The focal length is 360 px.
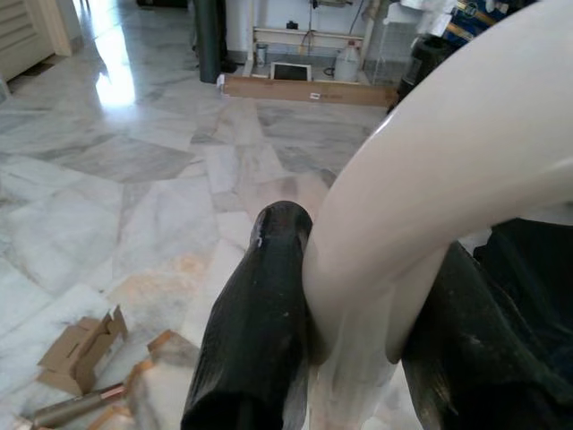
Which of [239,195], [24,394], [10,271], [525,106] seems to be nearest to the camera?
[525,106]

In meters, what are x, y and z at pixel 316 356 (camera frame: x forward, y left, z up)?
(0.073, -0.006, -0.029)

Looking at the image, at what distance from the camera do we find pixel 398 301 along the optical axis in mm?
57

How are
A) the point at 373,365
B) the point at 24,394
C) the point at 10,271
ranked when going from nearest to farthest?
the point at 373,365
the point at 24,394
the point at 10,271

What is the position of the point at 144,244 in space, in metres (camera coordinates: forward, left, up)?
(1.070, 0.423, -0.097)

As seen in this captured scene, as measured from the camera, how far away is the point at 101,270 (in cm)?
98.1

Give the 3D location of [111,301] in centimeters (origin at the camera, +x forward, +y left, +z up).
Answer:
(90.7, 44.2, -22.6)

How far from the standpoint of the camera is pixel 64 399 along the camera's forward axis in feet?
2.381

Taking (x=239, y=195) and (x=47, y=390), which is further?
(x=239, y=195)

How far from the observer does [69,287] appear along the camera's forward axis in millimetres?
931

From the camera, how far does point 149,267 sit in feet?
3.286

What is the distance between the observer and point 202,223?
115.9cm

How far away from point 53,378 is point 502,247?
3.418ft

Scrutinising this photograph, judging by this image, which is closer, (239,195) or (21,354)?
(21,354)

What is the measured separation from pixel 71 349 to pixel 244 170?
32.69 inches

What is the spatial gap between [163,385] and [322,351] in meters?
0.813

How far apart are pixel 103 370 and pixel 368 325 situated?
0.877 meters

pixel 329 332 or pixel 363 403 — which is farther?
pixel 363 403

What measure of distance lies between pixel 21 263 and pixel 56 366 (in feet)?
1.192

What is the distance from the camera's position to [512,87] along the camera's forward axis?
49 millimetres

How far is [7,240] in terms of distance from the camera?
3.409ft

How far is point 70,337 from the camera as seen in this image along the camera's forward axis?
2.689 feet

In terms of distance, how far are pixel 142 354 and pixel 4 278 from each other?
1.496 ft
